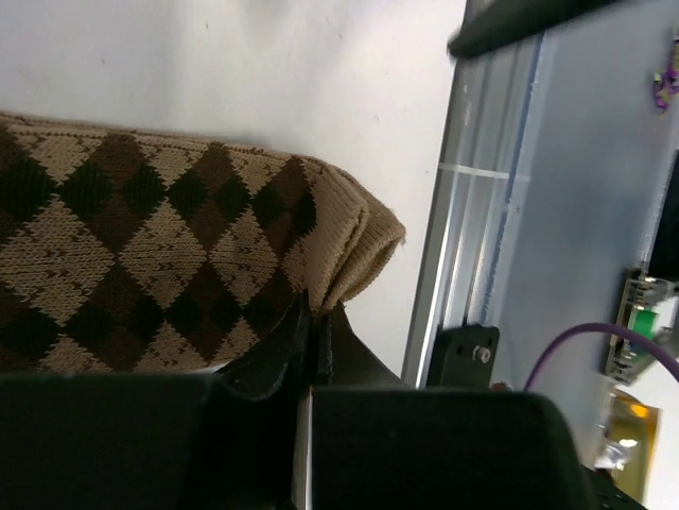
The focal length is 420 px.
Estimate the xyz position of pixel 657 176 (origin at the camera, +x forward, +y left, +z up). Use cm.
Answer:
(56.1, -43.6, 11.0)

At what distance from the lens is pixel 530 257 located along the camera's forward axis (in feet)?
1.082

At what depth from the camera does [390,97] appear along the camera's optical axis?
0.633 ft

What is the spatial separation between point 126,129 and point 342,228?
0.231 ft

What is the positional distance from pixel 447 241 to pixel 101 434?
233mm

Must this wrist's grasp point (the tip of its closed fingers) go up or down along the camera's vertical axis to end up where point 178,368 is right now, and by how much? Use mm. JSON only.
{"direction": "down", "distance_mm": 18}

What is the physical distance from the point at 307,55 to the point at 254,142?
4.1 cm

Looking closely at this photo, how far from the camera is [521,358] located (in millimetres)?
363

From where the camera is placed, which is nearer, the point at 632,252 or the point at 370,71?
the point at 370,71

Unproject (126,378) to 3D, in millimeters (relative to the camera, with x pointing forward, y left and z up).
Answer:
(35, 18, -10)

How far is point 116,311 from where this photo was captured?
0.396 ft

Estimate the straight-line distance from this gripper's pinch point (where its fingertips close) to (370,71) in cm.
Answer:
10.6

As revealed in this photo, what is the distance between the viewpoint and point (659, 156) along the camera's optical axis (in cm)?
54.7

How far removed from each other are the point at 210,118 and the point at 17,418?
0.123 metres

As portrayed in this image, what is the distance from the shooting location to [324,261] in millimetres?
125

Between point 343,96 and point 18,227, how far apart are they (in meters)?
0.124

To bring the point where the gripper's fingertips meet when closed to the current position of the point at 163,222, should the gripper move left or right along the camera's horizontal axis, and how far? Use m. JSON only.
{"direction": "left", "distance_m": 0.046}

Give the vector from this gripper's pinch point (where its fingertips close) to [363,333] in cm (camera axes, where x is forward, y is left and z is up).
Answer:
(6.5, -1.9, -2.1)

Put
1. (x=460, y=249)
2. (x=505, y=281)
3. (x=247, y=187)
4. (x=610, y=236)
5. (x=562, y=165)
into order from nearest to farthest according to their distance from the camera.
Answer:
(x=247, y=187), (x=460, y=249), (x=505, y=281), (x=562, y=165), (x=610, y=236)

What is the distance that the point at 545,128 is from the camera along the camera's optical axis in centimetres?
30.1

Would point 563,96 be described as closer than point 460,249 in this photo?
No

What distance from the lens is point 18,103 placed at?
0.343 ft

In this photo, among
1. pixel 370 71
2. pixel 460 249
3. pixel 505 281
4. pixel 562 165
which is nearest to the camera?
pixel 370 71

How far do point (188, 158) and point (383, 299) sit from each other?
12.8 centimetres

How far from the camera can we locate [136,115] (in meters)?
0.123

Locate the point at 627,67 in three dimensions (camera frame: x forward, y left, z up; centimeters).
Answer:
(39.4, -27.8, 18.2)
